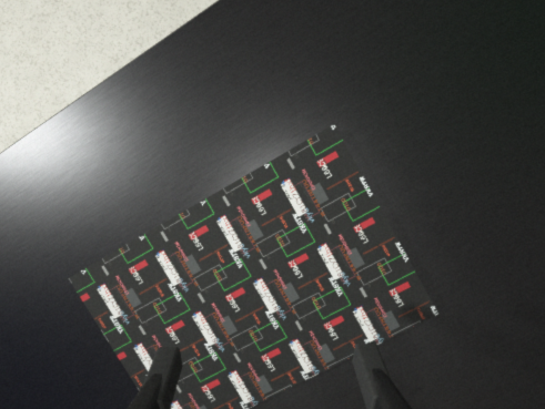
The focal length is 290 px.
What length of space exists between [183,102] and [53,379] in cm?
26.2

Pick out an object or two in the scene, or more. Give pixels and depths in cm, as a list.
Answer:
- book (259,283): 22.4 cm

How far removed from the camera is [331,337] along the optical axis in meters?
0.23

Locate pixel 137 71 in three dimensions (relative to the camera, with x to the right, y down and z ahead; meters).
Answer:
(-0.105, -0.103, 0.225)

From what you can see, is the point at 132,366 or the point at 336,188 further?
the point at 132,366

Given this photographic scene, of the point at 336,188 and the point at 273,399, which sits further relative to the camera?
the point at 273,399

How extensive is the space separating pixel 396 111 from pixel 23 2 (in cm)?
117.0

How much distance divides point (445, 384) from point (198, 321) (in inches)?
8.09

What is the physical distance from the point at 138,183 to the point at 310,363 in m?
0.20

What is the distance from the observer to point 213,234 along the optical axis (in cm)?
22.3

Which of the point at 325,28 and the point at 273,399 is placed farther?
the point at 273,399

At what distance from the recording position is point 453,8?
8.27 inches

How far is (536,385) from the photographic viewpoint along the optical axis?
233 millimetres

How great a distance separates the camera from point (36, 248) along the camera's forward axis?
24.3cm

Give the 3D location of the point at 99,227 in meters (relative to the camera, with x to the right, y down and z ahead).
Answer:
(-0.142, 0.019, 0.238)

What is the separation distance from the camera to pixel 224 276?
0.23m

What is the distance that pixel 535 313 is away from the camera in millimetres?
228

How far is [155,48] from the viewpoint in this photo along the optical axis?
0.22 m
